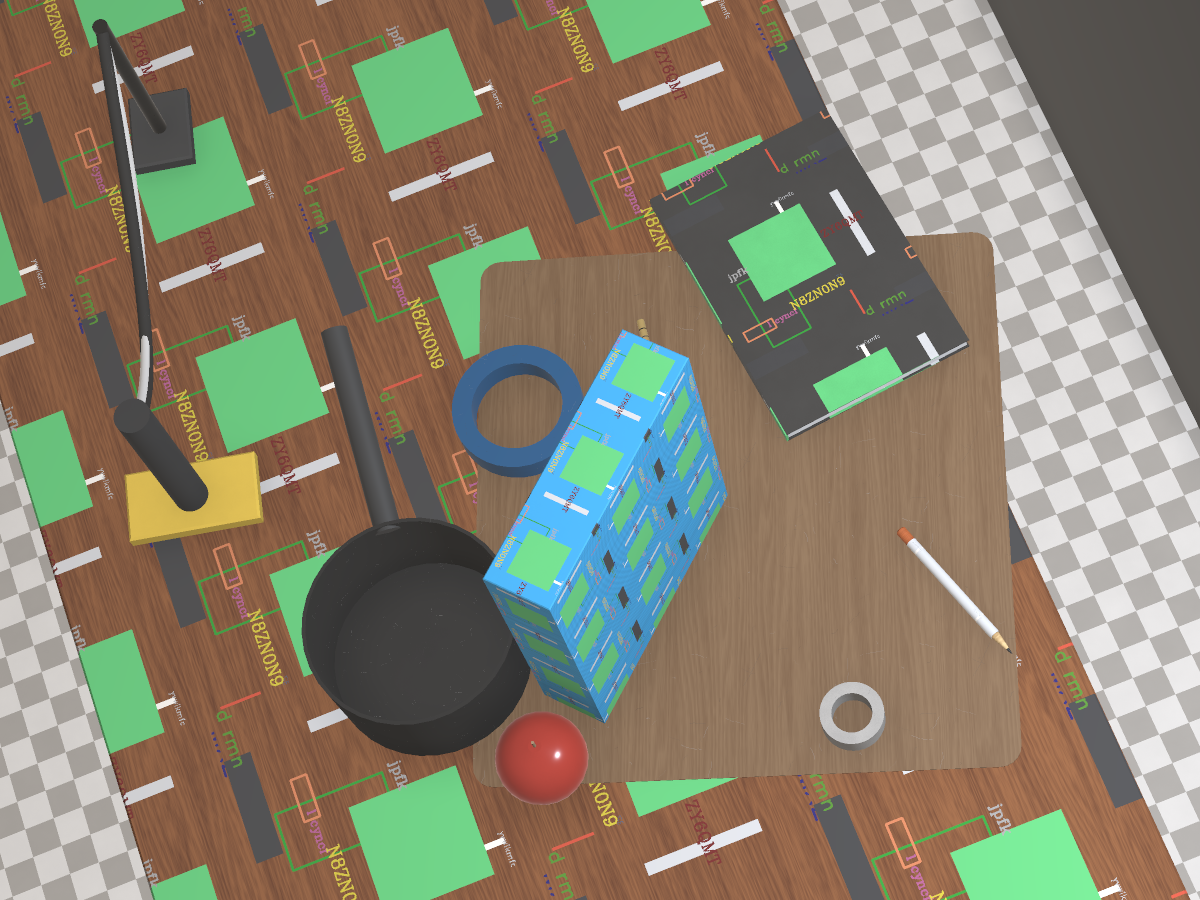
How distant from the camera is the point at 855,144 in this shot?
126.01 inches

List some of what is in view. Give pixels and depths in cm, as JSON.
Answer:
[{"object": "box", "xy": [610, 527], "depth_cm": 213.4}]

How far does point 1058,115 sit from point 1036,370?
0.27 meters

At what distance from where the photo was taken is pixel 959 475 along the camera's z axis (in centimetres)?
237.4

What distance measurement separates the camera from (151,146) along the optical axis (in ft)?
8.46

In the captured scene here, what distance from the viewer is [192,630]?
2.42m

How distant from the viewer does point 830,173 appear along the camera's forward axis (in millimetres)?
2477

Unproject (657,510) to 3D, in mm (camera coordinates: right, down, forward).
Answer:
(43, 46, 2227)

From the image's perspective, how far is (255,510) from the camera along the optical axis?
2.44m

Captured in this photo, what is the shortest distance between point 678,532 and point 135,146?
25.05 inches

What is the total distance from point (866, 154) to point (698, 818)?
110.2cm

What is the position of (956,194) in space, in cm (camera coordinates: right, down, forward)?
(38.2, -27.4, 316.1)

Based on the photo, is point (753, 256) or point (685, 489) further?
point (753, 256)

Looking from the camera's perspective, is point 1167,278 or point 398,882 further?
point 1167,278

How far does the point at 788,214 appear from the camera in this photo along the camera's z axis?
97.18 inches

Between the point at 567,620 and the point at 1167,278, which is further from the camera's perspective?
the point at 1167,278

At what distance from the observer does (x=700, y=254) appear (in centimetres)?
246.6

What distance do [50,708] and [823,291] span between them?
3.538 ft
